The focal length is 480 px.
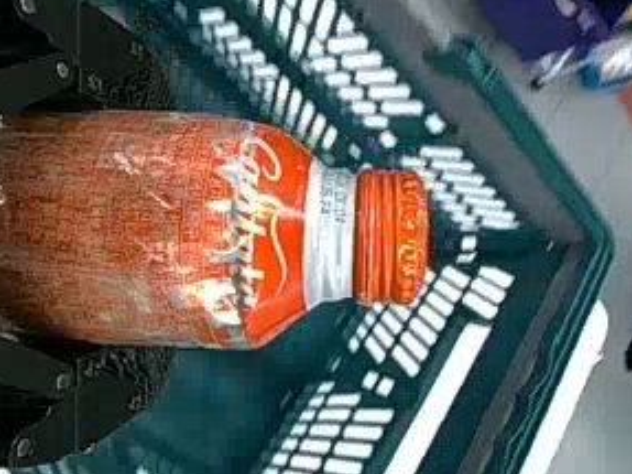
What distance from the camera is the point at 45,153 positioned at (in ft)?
0.441

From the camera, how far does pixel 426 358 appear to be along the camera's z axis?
356 mm

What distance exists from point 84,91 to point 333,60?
8.10 inches

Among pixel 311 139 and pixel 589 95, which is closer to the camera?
pixel 311 139

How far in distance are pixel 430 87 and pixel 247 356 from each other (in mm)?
297

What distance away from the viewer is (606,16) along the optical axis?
1434 mm

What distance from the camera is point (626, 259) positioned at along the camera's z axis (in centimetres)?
215.4

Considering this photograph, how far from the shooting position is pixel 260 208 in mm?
122

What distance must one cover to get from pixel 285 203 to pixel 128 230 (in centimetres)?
4.0

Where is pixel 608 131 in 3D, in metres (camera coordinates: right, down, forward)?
(1.400, -0.505, 2.150)

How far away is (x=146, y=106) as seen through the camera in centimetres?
16.5

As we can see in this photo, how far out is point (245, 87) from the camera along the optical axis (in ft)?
1.372

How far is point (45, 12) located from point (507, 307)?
0.996 ft

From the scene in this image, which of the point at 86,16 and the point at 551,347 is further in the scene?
the point at 551,347

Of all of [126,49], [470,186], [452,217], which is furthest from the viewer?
[452,217]

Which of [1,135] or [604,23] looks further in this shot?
[604,23]

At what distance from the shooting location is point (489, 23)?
168.6 centimetres

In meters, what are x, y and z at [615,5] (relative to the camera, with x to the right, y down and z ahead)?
(0.970, -0.750, 1.441)

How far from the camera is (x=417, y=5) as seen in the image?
0.786ft

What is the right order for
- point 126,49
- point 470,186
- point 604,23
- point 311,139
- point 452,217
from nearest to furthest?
point 126,49 < point 470,186 < point 452,217 < point 311,139 < point 604,23

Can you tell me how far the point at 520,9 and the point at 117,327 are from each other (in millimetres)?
1733

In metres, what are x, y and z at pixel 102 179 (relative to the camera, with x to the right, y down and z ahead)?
(-0.055, -0.015, 0.129)

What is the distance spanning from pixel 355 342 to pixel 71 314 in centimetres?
33.8
